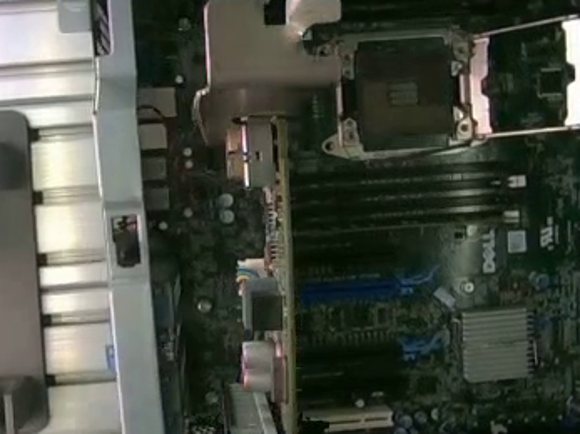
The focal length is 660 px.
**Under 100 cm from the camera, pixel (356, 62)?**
yes

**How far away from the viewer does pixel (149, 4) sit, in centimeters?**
approx. 39.0 cm

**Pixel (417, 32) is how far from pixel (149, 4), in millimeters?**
approx. 160 mm

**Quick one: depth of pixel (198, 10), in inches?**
approx. 15.5 in

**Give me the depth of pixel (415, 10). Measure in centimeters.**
approx. 40.8 cm

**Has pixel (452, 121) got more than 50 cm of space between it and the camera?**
no

